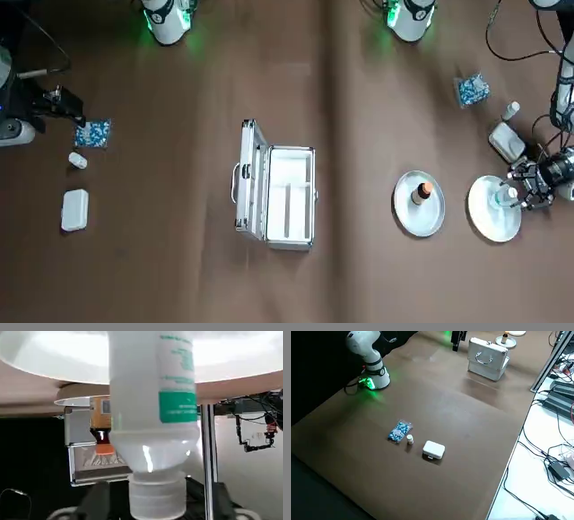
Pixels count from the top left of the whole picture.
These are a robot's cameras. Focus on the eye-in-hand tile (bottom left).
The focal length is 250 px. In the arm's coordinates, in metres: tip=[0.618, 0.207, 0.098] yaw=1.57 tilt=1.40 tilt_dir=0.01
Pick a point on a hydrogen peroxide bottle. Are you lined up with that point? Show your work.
Hydrogen peroxide bottle: at (155, 413)
Going straight down, the gripper lands at: (149, 337)
Error right in the image ≈ 0.004 m
Error up in the image ≈ 0.047 m (measured in the arm's xy plane; from this camera angle, the point appears below the landing spot)
Image right, in the arm's axes = (cos(yaw), sin(yaw)) = (cos(1.57), sin(1.57)) = (0.001, 1.000)
Image up, in the arm's axes = (-sin(yaw), cos(yaw)) = (-1.000, 0.001)
Move = error right × image right + error up × image up = 0.004 × (0.001, 1.000) + 0.047 × (-1.000, 0.001) = (-0.047, 0.004) m
Goal = tip + move = (0.618, 0.207) + (-0.047, 0.004) = (0.571, 0.211) m
Distance to move = √((-0.047)² + 0.004²) = 0.047 m
Lined up (within 0.02 m)? 0.047 ≥ 0.02, so no
